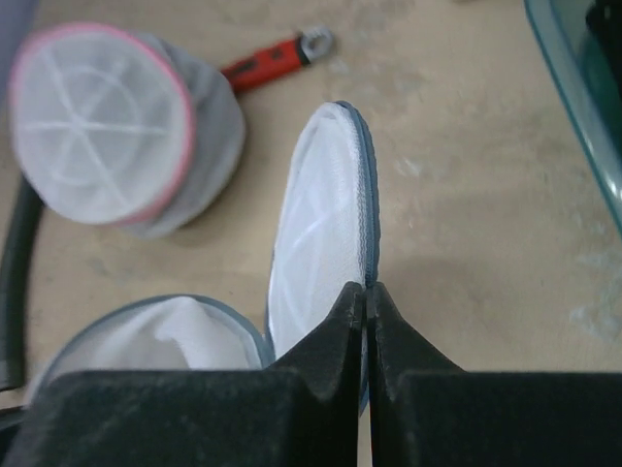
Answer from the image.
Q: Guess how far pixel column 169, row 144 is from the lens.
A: roughly 37 cm
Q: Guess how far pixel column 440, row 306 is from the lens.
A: roughly 31 cm
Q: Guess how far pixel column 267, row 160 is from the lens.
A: roughly 42 cm
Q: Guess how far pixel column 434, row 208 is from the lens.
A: roughly 33 cm
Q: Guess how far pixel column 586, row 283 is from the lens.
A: roughly 27 cm
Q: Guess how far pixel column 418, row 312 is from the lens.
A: roughly 31 cm
